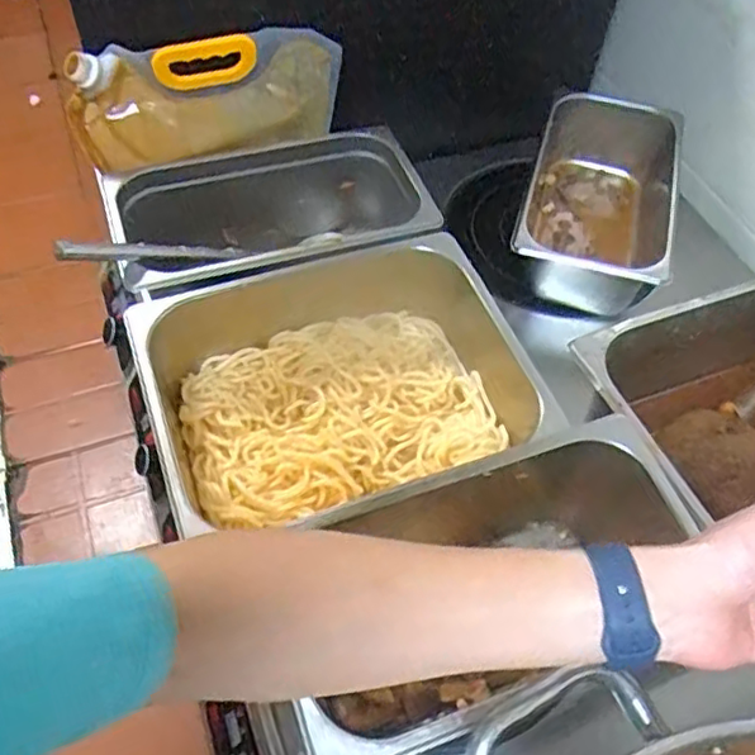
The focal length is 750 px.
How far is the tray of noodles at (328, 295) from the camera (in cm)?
67.8
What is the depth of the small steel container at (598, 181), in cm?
92.9
